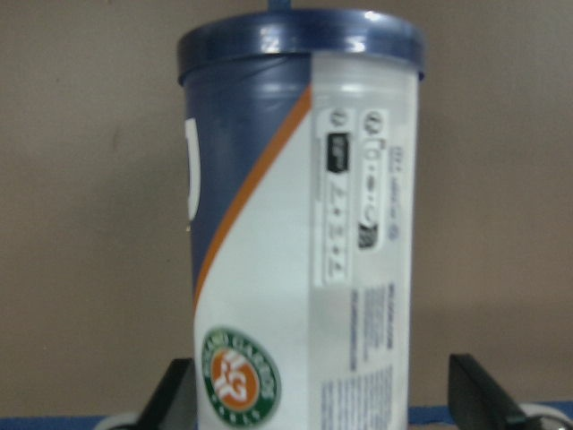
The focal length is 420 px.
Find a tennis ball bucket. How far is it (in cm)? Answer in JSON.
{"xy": [304, 224], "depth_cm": 10.5}
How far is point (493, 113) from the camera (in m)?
0.18
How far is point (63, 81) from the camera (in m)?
0.18
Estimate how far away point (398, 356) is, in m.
0.12
